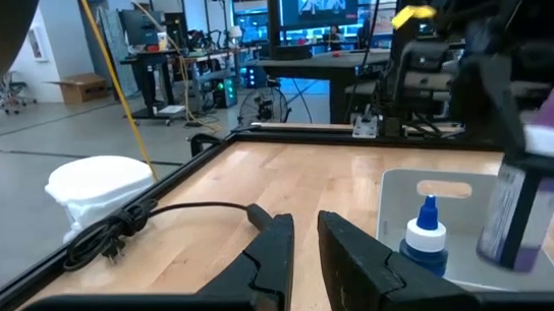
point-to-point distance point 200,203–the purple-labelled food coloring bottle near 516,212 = 38.2 cm.
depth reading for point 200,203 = 48.4 cm.
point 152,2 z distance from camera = 417.6 cm.
